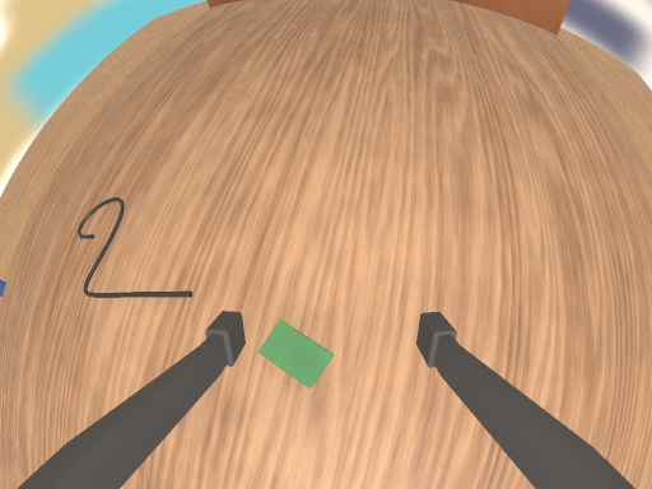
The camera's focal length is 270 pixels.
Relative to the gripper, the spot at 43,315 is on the left.
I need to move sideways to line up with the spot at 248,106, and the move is 11 cm left.
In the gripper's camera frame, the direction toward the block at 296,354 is down.
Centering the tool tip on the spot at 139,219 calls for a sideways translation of 23 cm left.
